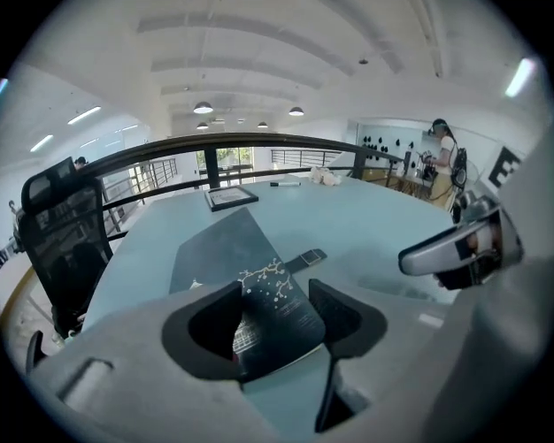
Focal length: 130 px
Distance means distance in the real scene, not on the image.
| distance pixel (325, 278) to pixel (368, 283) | 2.5 in. |
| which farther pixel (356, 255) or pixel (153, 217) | Pixel (153, 217). |
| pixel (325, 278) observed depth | 6.8 in. |
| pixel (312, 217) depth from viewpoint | 13.0 in. |
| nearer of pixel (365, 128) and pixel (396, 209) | Pixel (396, 209). |
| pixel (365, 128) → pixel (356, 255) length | 238.3 in. |
